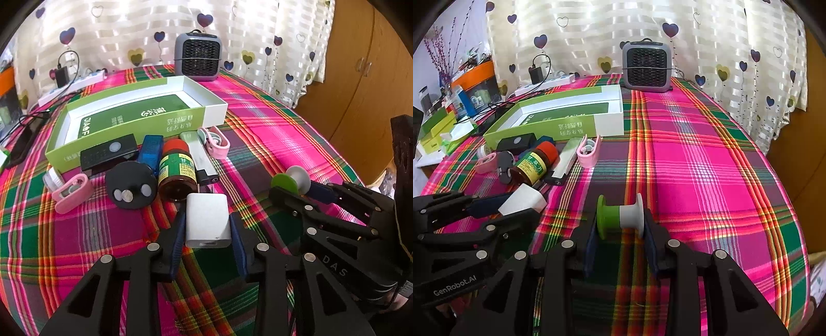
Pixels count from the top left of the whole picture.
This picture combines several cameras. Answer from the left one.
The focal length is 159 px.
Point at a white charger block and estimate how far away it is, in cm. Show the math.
Position in the image: (207, 214)
Edges: (208, 193), (208, 248)
Size in the image = 248 - 193 = 55 px
Real size: about 4.1 cm
Depth = focal length * real size / size in the image = 159 * 4.1 / 55 = 11.9 cm
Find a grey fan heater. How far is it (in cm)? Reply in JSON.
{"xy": [197, 58], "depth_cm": 29.8}
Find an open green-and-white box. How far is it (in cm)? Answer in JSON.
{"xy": [134, 126], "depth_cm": 15.2}
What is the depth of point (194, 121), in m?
0.193
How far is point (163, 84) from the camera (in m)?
0.261
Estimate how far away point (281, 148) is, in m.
0.210
